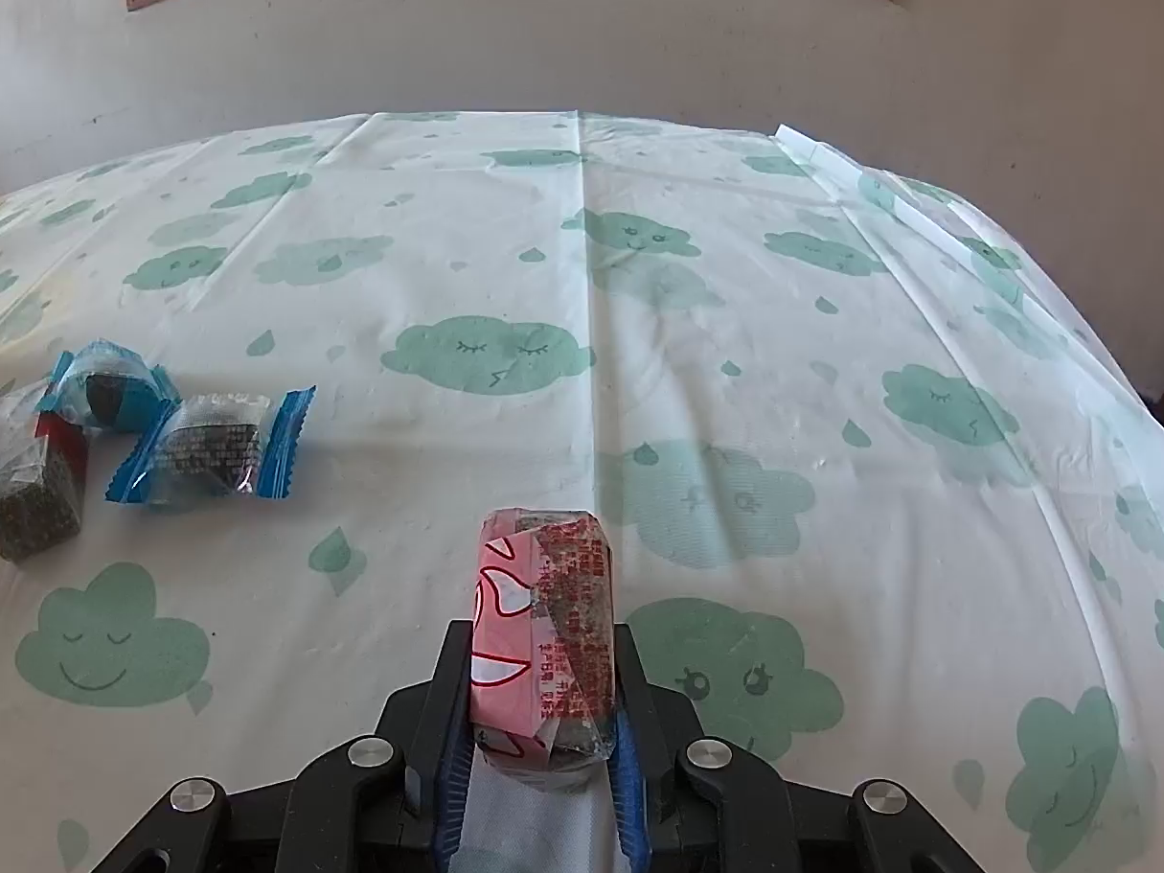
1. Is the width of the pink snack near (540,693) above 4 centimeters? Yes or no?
no
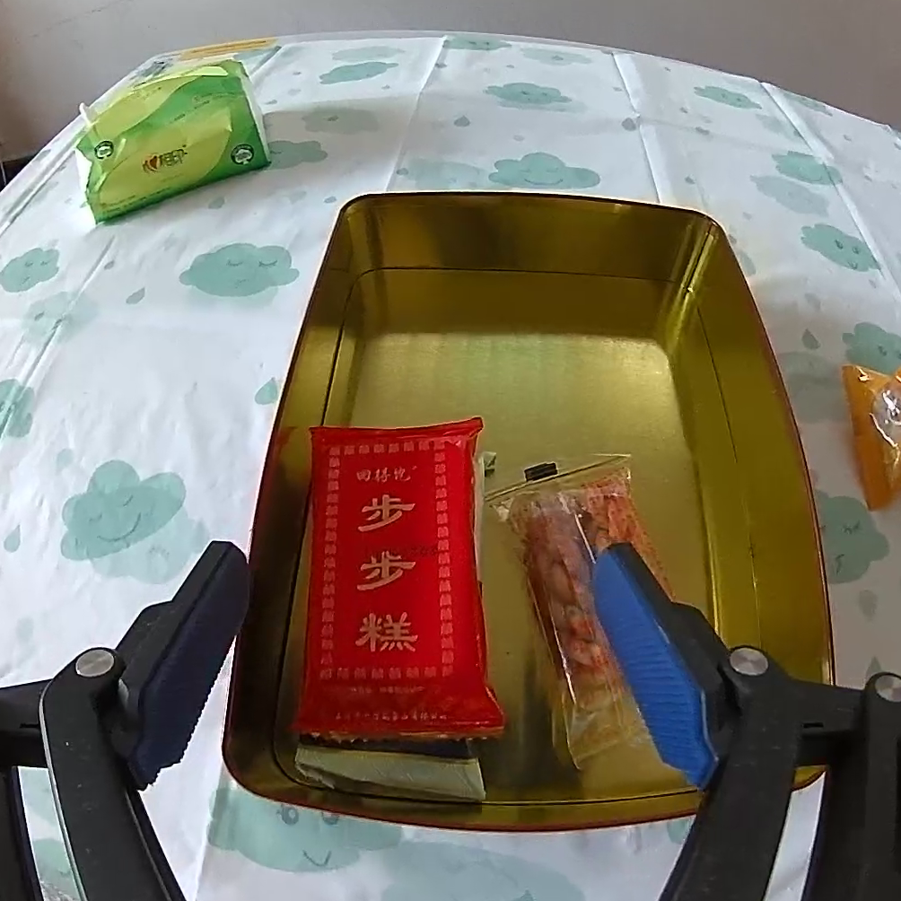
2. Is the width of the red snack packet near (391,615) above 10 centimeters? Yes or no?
no
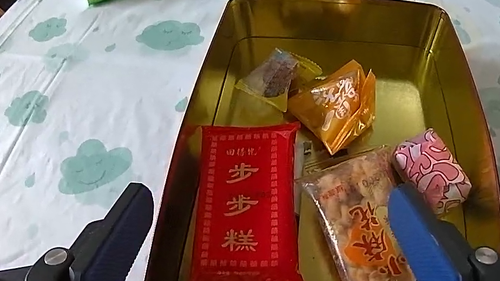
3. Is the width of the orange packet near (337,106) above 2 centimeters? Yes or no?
yes
